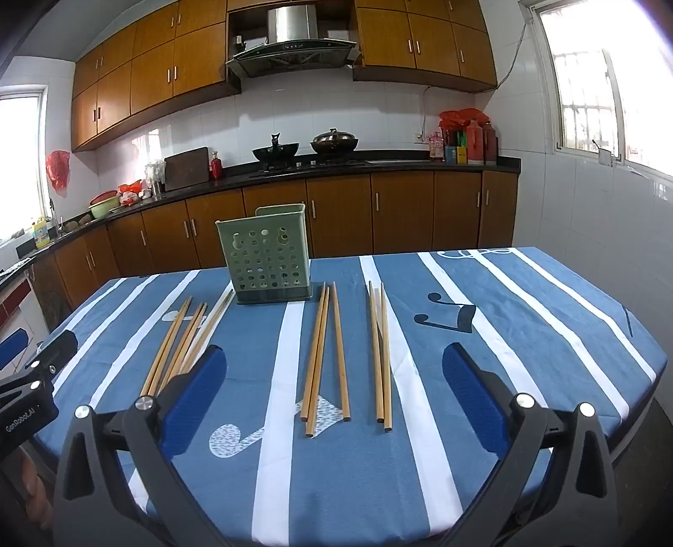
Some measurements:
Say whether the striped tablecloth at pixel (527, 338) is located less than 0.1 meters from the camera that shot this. No
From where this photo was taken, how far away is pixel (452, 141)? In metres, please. 1.781 meters
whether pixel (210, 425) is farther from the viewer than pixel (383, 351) No
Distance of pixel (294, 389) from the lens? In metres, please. 0.251 meters
